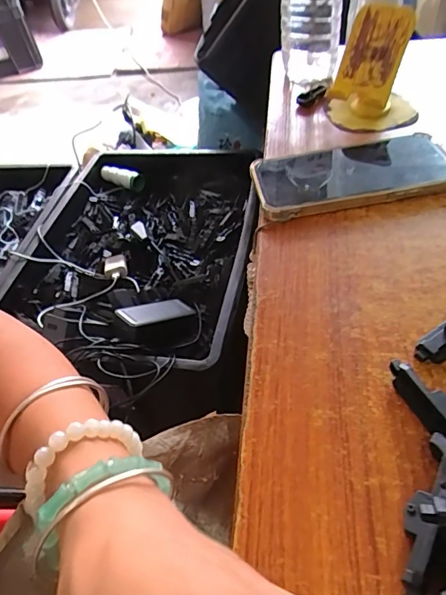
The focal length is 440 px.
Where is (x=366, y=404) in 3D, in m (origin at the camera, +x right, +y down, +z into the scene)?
(0.082, 0.061, 0.249)

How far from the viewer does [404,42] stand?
0.418m

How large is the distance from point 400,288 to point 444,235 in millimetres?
71

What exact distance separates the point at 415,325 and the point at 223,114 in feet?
2.954

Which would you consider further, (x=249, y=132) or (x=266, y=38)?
(x=249, y=132)

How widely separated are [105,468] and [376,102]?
1.384ft

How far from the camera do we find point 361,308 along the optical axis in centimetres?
29.6

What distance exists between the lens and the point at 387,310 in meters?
0.293

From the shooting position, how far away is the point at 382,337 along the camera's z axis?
27.8 centimetres

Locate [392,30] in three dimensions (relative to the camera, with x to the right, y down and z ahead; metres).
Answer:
(0.160, -0.253, 0.417)

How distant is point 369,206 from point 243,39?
509 mm

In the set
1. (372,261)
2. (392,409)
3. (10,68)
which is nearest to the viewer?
(392,409)

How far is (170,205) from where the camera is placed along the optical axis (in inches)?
38.58

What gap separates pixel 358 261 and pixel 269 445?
0.158 m

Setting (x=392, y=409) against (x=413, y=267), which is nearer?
(x=392, y=409)

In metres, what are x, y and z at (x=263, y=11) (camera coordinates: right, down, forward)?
(0.054, -0.385, 0.598)

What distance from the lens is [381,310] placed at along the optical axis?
0.293 m

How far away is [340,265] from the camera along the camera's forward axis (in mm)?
326

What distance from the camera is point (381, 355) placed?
0.888 feet

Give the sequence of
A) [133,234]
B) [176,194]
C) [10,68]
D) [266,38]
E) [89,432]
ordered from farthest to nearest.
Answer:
[10,68]
[176,194]
[133,234]
[266,38]
[89,432]

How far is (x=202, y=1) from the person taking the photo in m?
2.054

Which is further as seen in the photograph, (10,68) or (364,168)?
(10,68)

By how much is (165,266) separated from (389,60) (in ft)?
1.750
